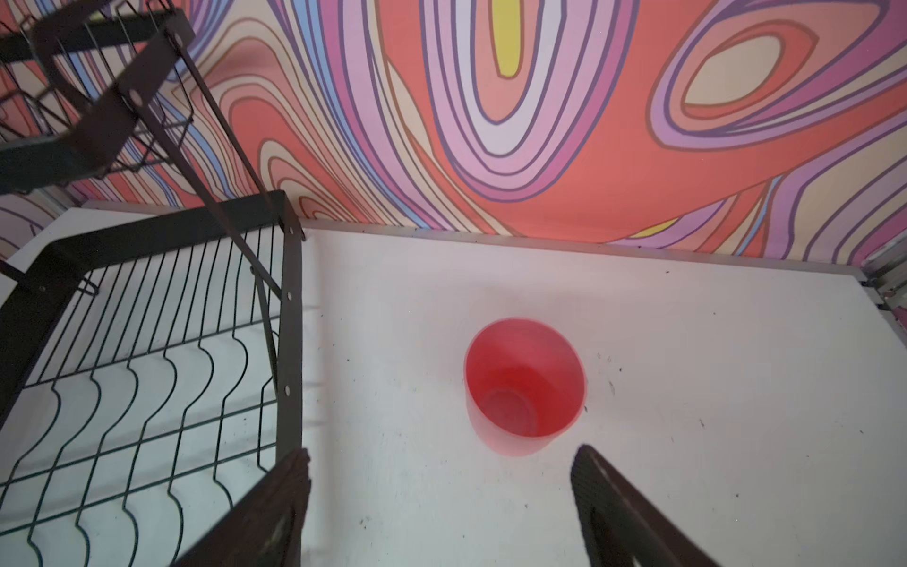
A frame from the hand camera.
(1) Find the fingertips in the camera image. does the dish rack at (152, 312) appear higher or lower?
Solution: higher
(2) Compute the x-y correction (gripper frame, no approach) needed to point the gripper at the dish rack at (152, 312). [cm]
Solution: left by 32.0 cm, then down by 10.4 cm
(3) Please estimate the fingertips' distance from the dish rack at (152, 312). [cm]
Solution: 42.1 cm
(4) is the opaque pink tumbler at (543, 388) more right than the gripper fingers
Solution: yes
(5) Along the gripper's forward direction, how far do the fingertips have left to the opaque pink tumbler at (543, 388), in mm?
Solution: 143 mm
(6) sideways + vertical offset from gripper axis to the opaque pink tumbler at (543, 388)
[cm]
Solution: right by 9.6 cm, then down by 11.2 cm
